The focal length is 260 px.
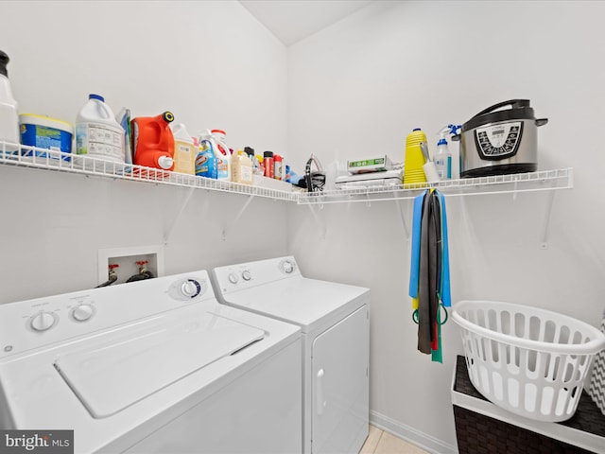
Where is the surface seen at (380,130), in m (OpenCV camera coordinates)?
(0.57, -0.71, 1.92)

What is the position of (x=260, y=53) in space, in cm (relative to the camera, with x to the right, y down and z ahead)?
(-34, -142, 214)

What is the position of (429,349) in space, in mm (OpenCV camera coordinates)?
(640, 616, 1317)

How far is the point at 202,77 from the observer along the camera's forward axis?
171 cm

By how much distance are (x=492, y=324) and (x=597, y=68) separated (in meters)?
1.40

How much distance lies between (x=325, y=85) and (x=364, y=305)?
178 centimetres

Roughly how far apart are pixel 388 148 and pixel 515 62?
31.0 inches

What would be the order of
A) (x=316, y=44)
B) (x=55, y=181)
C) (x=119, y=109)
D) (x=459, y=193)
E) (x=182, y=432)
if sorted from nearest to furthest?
(x=182, y=432), (x=55, y=181), (x=119, y=109), (x=459, y=193), (x=316, y=44)

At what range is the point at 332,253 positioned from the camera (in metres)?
2.13

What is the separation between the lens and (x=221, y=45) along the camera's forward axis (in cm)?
183

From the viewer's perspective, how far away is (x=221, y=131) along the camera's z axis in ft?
5.12

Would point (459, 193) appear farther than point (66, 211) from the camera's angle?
Yes

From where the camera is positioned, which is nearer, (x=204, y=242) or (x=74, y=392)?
(x=74, y=392)

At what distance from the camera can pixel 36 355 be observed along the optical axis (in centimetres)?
87

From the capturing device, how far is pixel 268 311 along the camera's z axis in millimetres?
1298

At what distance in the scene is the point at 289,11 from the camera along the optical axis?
204 centimetres

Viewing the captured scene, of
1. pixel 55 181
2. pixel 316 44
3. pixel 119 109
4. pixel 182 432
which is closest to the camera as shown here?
pixel 182 432

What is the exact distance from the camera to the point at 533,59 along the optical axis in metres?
1.41

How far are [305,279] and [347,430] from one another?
967 millimetres

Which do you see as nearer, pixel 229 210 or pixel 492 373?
pixel 492 373

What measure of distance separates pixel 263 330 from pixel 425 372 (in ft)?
4.19

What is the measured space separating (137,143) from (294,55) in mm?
1828

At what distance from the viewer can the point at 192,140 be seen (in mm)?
1337
